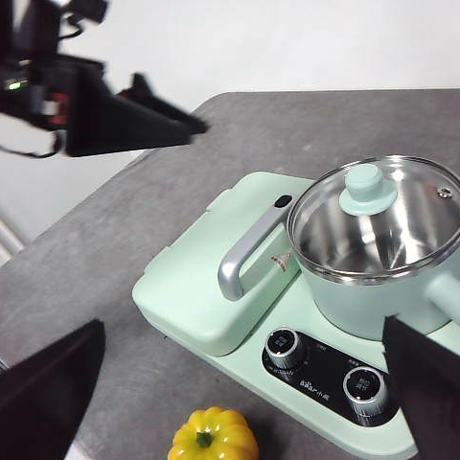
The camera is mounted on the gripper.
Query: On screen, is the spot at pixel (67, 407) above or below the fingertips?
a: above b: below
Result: b
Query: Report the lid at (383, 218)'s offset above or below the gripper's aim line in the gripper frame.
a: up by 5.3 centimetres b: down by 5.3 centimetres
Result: b
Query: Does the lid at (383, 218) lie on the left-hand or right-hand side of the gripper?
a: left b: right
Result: b
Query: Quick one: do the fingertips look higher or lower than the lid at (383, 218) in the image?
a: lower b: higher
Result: a
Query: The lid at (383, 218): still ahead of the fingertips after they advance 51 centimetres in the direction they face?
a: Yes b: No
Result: b
